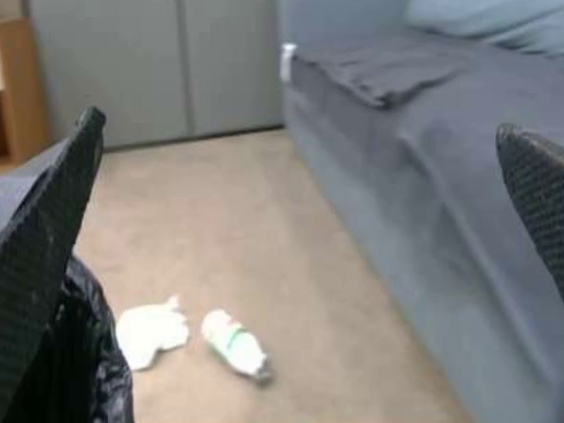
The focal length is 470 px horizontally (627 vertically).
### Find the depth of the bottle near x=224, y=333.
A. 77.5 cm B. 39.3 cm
A. 77.5 cm

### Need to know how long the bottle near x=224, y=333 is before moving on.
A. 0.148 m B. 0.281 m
A. 0.148 m

